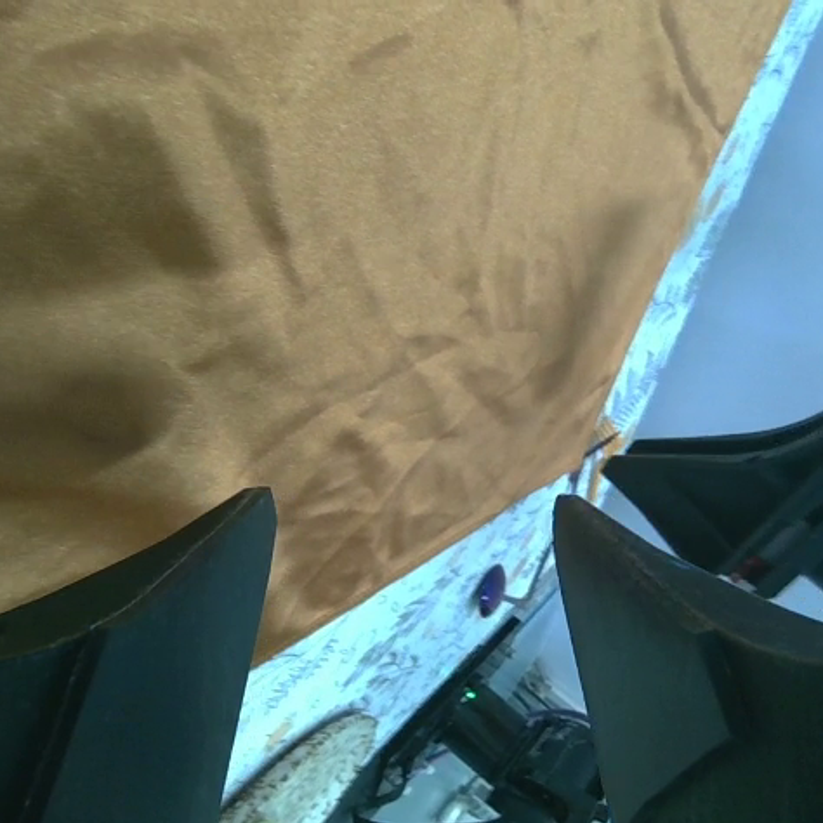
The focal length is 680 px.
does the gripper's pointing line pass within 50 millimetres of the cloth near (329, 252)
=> Yep
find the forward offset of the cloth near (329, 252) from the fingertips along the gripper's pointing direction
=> It's 0.068 metres.
